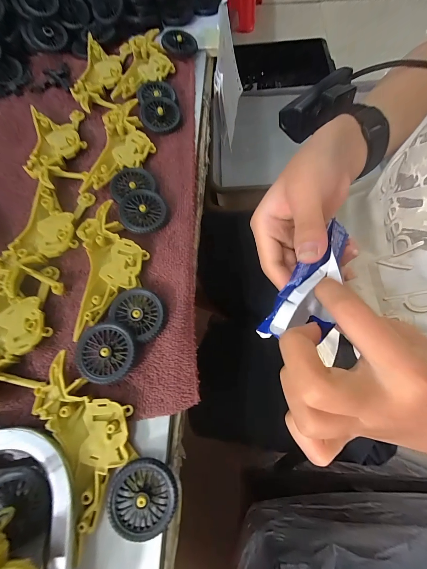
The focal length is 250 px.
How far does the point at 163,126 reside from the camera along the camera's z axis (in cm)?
23.8

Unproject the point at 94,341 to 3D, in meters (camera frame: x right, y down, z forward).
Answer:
(-0.078, 0.037, 0.162)

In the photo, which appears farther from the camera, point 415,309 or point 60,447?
point 415,309

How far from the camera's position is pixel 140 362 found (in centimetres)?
16.8

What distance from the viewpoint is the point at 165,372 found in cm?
16.5

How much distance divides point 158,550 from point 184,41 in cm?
44.3

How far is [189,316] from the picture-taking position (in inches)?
7.19

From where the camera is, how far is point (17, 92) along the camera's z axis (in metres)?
0.268

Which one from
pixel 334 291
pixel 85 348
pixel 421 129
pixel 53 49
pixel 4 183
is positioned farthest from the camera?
pixel 53 49

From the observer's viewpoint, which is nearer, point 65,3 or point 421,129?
point 421,129

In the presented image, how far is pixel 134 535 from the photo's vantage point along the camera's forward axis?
134 millimetres

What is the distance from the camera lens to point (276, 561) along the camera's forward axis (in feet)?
0.742

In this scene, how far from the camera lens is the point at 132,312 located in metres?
0.169

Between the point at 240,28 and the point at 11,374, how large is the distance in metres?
2.512

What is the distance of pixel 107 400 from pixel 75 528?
0.063 meters

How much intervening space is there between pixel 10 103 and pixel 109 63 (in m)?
0.115

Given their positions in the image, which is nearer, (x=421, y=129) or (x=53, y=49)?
(x=421, y=129)

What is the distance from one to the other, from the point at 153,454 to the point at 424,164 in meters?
0.270

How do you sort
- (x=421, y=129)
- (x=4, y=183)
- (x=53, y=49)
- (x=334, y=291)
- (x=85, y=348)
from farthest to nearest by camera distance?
(x=53, y=49), (x=4, y=183), (x=421, y=129), (x=85, y=348), (x=334, y=291)

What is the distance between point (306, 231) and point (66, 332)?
0.184 metres

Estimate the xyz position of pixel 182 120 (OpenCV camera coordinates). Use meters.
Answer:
(-0.030, -0.158, 0.239)

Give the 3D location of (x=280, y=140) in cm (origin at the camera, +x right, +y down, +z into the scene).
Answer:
(22.6, -48.9, 83.9)

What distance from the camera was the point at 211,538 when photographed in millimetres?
759
